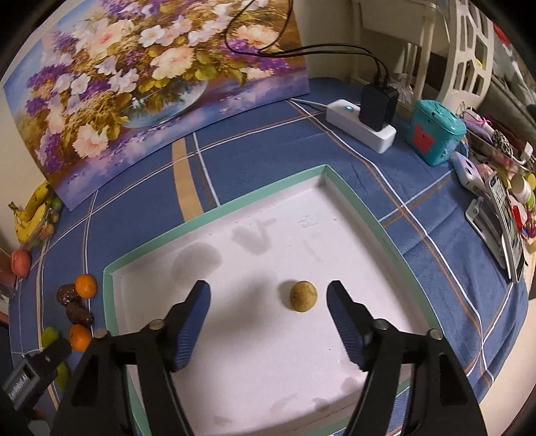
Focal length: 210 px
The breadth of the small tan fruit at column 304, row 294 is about 23 mm.
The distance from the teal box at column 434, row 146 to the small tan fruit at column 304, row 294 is 281 mm.
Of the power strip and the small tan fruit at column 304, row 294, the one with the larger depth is the power strip.
